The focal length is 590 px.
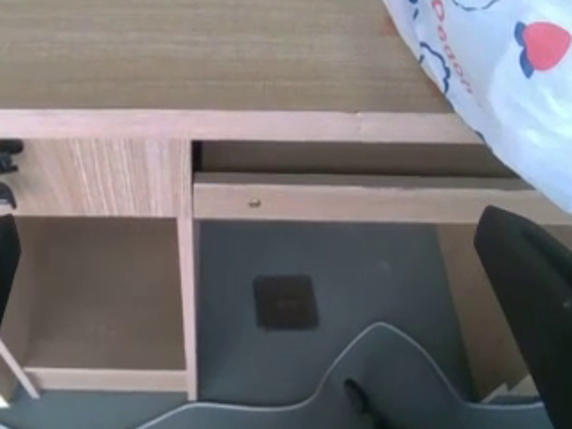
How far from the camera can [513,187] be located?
1.935ft

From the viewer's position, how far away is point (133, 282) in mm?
1044

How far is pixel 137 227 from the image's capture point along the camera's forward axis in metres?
1.115

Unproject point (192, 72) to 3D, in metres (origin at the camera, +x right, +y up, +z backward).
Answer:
(-0.074, 0.110, -0.479)

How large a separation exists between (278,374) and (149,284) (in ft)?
0.958

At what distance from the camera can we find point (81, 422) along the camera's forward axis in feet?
3.298

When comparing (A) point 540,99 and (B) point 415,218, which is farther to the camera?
(B) point 415,218

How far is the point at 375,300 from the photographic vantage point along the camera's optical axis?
48.61 inches

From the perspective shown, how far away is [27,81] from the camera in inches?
17.81

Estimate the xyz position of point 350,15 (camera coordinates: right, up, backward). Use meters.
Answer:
(0.052, 0.168, -0.543)

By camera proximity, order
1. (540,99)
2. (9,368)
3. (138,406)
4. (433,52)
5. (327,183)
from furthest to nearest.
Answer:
(138,406) > (9,368) > (327,183) > (433,52) > (540,99)

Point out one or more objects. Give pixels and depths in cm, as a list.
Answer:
- bag (531, 47): 38.3 cm
- open shelf (101, 282): 103.5 cm

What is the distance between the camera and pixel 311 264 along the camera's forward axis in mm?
1263

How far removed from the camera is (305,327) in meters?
1.179

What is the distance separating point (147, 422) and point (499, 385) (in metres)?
0.605

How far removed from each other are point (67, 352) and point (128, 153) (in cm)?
57.9

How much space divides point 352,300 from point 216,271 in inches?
10.86

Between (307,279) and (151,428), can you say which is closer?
(151,428)
